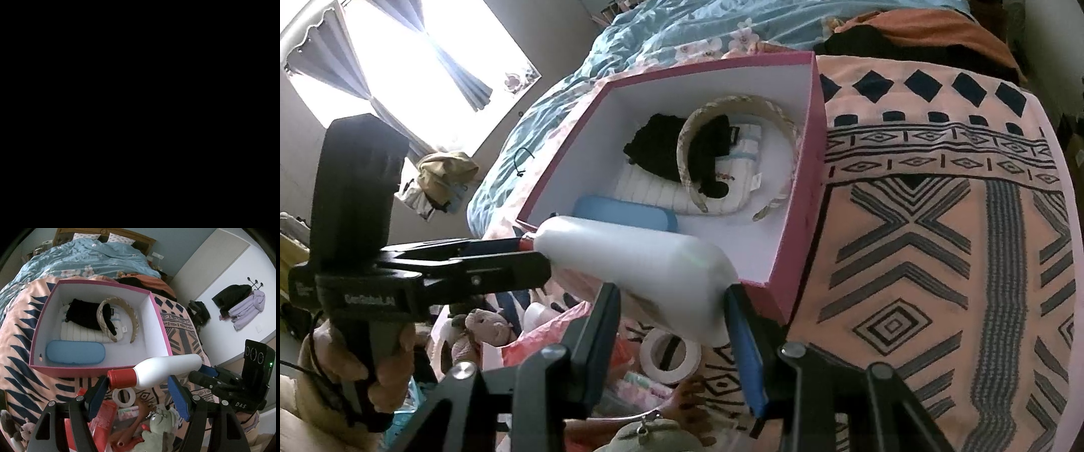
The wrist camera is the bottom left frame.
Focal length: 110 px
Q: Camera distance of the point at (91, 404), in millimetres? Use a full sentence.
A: The point at (91, 404) is at a depth of 63 millimetres.
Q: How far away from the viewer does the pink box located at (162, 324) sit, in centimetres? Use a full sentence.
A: The distance between the lens and the pink box located at (162, 324) is 25.6 centimetres.
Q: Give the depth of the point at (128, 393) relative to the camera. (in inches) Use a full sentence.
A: From the lens, the point at (128, 393) is about 9.8 inches away.
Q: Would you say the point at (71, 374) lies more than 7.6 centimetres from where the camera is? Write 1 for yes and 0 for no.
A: 1
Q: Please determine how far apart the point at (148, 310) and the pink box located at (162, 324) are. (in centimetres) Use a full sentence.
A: The distance from the point at (148, 310) to the pink box located at (162, 324) is 8.4 centimetres.
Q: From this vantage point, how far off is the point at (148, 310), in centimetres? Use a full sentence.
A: In camera coordinates, the point at (148, 310) has a depth of 31.0 centimetres.
